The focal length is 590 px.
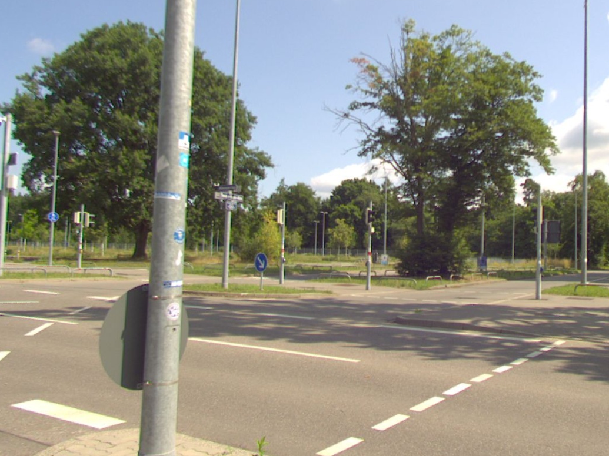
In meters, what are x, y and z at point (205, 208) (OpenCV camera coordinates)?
(-8.22, -1.62, 51.24)

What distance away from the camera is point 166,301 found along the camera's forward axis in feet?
54.0

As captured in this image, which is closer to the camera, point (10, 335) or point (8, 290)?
point (10, 335)

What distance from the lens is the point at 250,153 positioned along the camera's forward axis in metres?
55.4

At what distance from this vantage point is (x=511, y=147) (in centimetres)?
3004

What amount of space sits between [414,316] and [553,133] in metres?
24.5

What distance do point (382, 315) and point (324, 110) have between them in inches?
874

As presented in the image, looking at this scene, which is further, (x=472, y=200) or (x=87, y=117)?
(x=87, y=117)

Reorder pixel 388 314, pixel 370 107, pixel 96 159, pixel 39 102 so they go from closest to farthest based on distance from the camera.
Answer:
pixel 388 314 < pixel 370 107 < pixel 96 159 < pixel 39 102

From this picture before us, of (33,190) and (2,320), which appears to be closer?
(2,320)

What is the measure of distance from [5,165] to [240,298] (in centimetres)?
1207

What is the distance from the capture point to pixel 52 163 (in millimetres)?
50081

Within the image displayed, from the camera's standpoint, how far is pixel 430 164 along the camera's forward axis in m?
29.7

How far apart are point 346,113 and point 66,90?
83.9 ft

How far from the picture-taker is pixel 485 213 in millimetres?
33946

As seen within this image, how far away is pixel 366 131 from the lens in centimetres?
3346

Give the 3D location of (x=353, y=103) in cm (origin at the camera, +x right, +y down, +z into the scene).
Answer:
(306, -743, 3567)

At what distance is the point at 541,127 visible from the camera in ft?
94.8

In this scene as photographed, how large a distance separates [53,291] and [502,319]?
1385 centimetres

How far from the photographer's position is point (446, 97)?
1271 inches

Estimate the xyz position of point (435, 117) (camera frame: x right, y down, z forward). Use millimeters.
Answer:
(7213, -5891, 31396)

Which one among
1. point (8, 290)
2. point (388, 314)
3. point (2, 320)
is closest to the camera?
point (2, 320)

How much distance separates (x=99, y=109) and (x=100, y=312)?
3853cm
